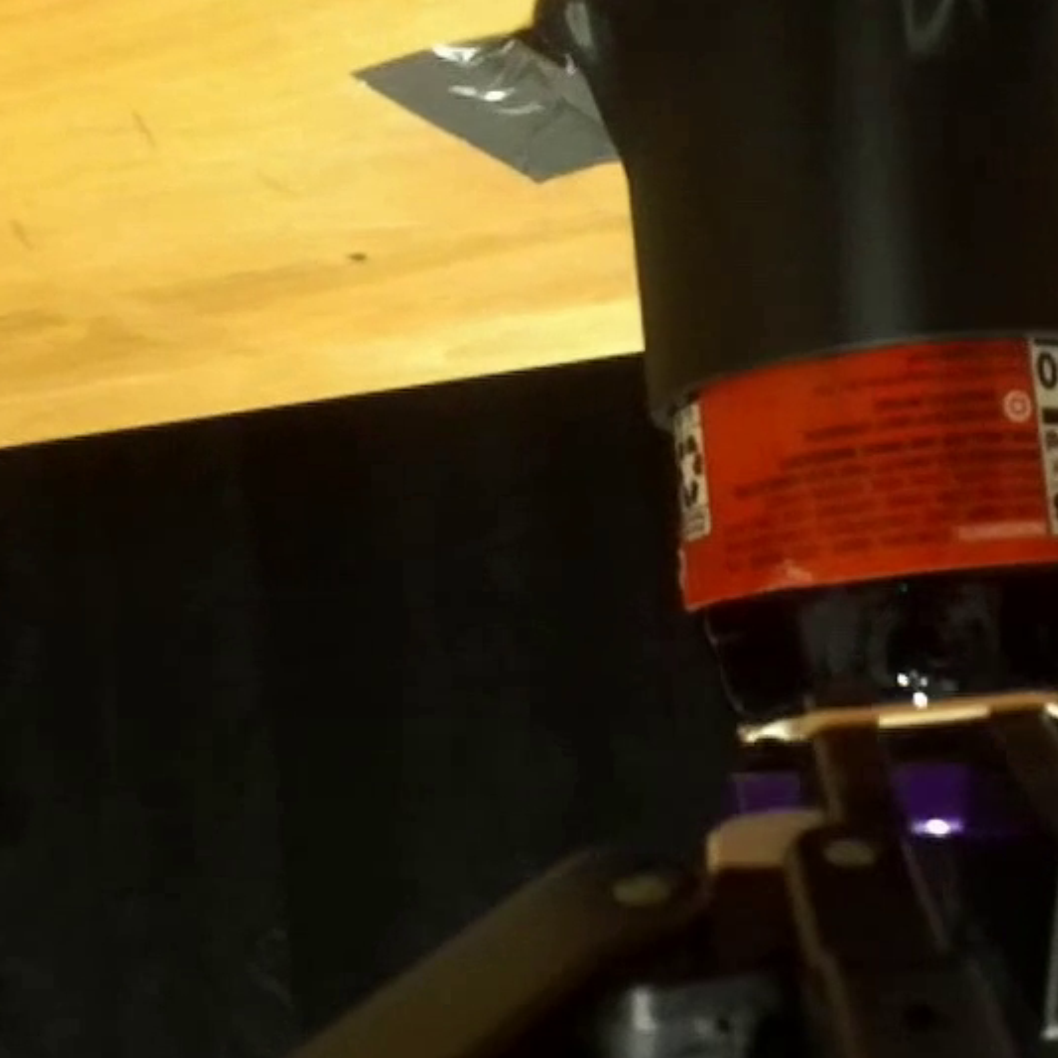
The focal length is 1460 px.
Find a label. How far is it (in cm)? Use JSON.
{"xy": [918, 459], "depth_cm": 21.1}
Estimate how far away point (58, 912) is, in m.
0.814
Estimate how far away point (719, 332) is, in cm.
22.1
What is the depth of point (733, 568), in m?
0.222
